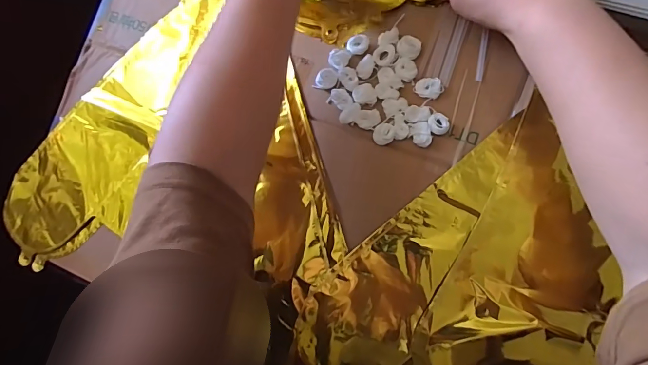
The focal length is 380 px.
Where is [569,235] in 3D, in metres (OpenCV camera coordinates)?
(0.224, 0.048, 0.345)

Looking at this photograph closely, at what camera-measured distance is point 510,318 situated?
0.34 m

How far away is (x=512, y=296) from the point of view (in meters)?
0.35

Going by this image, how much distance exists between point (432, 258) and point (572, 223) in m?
0.13

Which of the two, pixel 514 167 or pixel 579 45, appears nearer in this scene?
pixel 579 45

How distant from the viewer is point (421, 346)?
14.19 inches

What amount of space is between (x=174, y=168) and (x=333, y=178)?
17.2 centimetres

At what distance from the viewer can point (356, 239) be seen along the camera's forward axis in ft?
1.23

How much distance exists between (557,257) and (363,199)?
0.613ft

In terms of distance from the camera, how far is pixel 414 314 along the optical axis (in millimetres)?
364

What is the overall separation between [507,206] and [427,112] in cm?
11.6

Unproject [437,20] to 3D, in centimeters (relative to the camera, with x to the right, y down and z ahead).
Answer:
(11.3, -16.1, 37.8)

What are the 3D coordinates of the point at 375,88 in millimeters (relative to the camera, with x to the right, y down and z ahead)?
(52, -94, 377)

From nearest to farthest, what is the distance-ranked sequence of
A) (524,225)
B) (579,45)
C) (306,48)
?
1. (579,45)
2. (524,225)
3. (306,48)

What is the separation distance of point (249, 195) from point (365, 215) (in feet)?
0.42

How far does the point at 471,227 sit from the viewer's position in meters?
0.36

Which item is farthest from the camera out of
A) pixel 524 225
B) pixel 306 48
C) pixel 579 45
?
pixel 306 48

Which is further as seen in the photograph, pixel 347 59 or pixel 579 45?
pixel 347 59

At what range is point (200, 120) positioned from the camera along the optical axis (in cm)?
25.8

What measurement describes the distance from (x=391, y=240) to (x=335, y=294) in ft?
0.25

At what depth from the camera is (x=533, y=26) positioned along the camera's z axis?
277 millimetres

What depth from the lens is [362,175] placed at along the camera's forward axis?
0.38 metres
